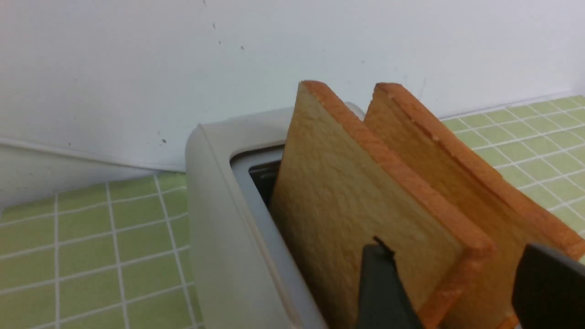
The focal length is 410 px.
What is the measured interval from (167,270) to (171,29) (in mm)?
221

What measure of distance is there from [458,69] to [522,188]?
0.185 m

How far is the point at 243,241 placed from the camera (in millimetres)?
197

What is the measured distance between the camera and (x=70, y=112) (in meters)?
0.393

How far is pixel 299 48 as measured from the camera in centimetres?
45.4

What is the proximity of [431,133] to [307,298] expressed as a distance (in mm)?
90

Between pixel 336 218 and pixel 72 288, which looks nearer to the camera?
pixel 336 218

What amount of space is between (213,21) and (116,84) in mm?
110

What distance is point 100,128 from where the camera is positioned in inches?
16.36

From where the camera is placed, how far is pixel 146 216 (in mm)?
418

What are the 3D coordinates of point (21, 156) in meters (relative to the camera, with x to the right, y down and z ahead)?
(-0.264, -0.013, 0.401)

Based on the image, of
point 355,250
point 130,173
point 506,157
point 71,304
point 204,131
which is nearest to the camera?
point 355,250

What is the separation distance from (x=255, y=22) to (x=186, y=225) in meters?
0.215

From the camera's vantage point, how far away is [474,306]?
16.9 cm

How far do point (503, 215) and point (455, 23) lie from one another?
1.448 ft

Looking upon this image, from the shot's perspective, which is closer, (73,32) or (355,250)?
(355,250)

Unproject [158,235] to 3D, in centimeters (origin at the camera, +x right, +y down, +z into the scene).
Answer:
(-13.2, 6.3, 40.0)

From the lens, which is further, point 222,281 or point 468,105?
point 468,105

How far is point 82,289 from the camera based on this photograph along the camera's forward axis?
0.346 metres

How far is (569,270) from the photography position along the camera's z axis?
0.329 feet

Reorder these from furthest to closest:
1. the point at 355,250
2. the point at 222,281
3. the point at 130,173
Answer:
the point at 130,173, the point at 222,281, the point at 355,250

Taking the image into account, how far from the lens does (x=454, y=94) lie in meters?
0.616

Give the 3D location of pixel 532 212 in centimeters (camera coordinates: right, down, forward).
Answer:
(8.6, 1.6, 15.1)
